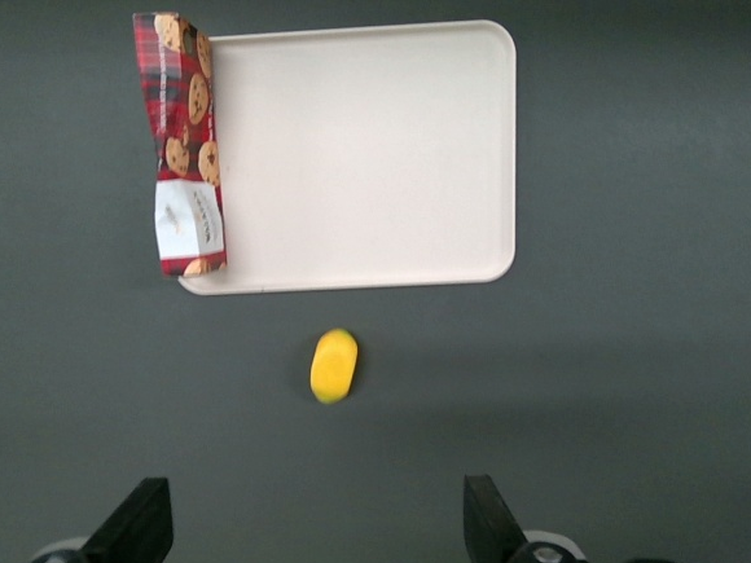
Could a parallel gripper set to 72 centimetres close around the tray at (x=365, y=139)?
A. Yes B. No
A. Yes
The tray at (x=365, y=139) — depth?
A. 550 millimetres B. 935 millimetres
A. 550 millimetres
